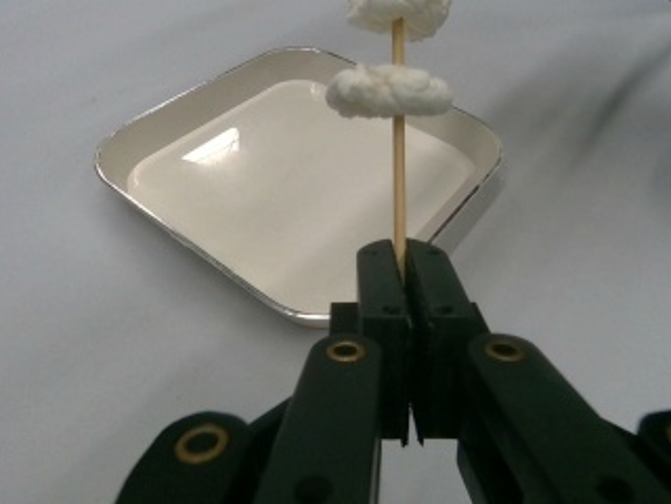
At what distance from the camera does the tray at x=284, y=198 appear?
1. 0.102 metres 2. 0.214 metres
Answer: 2
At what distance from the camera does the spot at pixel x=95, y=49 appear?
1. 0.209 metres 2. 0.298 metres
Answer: 2
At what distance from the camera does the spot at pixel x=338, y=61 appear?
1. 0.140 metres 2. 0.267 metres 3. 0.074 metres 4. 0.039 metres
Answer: 2
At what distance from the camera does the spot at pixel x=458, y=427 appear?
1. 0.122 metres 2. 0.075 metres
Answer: 2
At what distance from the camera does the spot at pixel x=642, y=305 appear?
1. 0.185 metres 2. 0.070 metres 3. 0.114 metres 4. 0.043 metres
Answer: 1
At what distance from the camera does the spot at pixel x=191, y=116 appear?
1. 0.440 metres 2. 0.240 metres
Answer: 2
